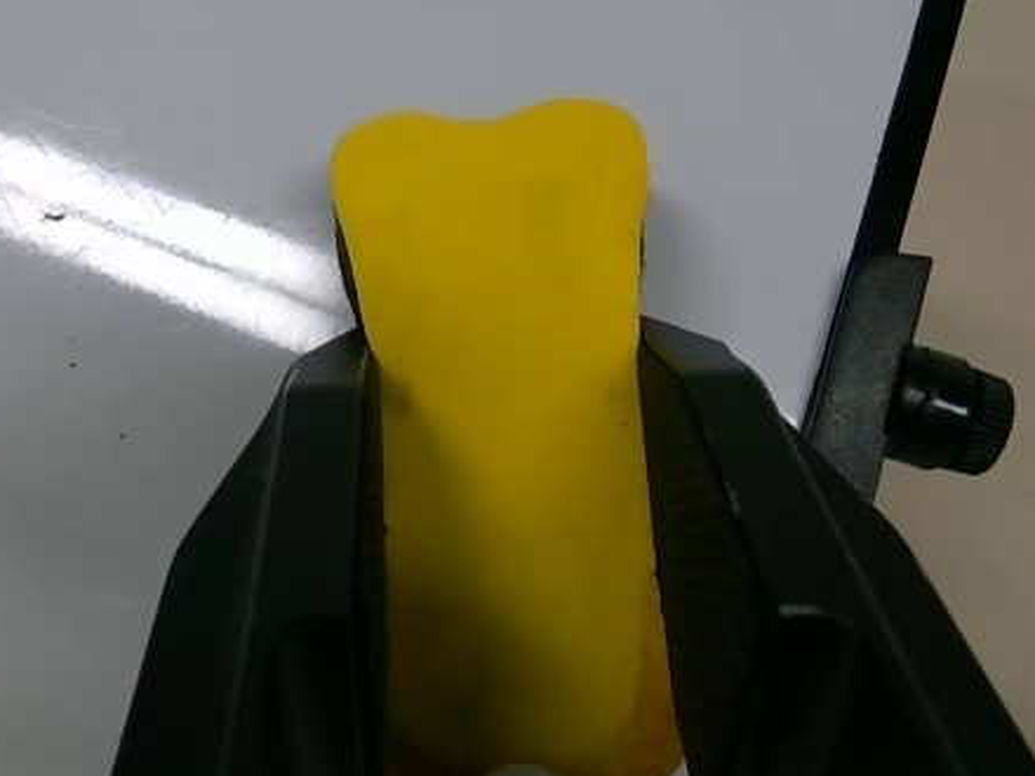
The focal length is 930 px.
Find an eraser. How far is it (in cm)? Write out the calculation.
Position in the image: (499, 417)
Edges: (486, 121), (523, 762)
Span in the image = sqrt((523 - 486)^2 + (762 - 121)^2) = 642 px
Actual span ≈ 6.5 cm
Distance = focal length * actual span / span in the image = 930 * 6.5 / 642 = 9.4 cm
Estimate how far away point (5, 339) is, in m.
0.127
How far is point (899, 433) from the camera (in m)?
0.116
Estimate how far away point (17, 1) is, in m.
0.139
